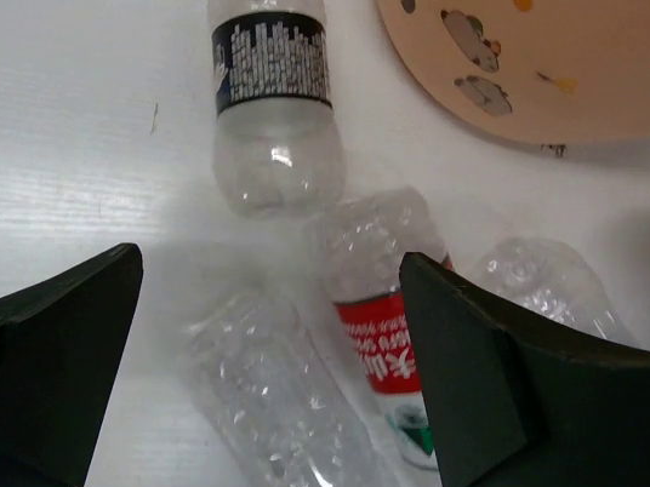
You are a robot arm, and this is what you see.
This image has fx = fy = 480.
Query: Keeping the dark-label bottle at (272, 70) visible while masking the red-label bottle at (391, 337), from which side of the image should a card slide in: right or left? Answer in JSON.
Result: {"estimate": "right"}
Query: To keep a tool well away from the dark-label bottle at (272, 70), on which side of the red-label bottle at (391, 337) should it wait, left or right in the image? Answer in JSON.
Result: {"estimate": "right"}
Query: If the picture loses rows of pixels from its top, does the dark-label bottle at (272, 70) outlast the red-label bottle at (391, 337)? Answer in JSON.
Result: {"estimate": "no"}
